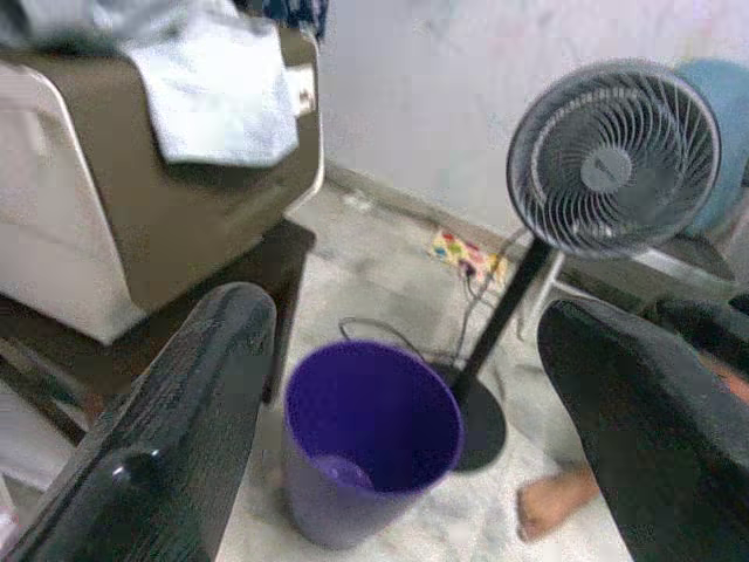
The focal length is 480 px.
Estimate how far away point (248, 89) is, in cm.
42.3
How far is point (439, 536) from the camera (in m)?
0.908
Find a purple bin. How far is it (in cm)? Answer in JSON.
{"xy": [372, 420], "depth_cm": 90.5}
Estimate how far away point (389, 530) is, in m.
0.891
